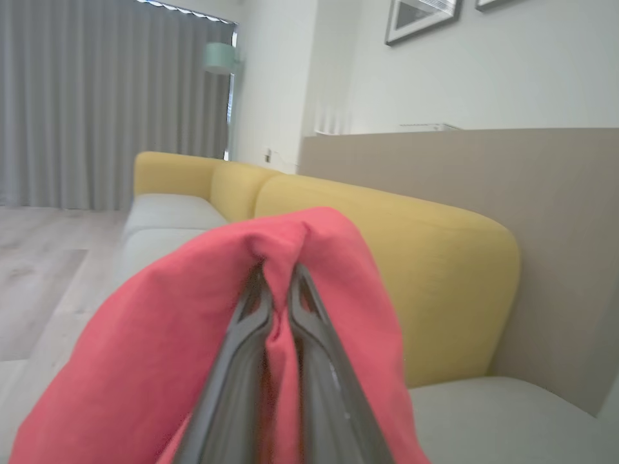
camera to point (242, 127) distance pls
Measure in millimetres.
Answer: I'd estimate 3039 mm.
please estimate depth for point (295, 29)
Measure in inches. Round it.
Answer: It's about 79 in away.
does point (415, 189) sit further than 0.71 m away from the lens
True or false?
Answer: True
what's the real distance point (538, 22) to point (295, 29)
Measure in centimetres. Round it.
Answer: My estimate is 140 cm.
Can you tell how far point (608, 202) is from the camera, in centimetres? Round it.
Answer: Roughly 66 cm.
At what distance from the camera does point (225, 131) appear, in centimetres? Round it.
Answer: I'd estimate 356 cm.
